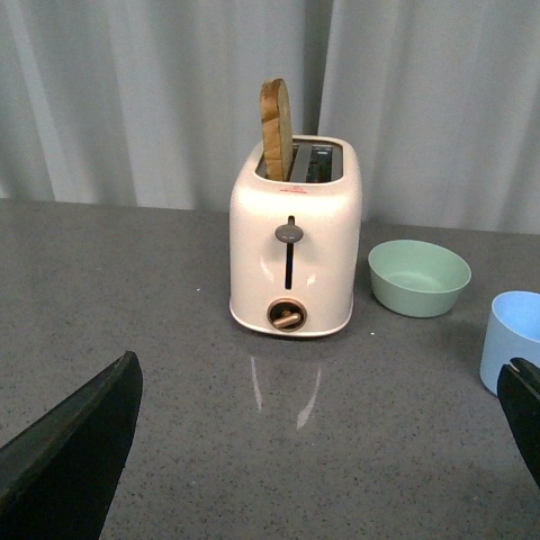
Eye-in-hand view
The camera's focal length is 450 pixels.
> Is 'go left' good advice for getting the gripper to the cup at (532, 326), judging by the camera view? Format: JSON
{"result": "no"}
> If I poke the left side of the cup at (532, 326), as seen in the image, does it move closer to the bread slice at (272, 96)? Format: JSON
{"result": "no"}
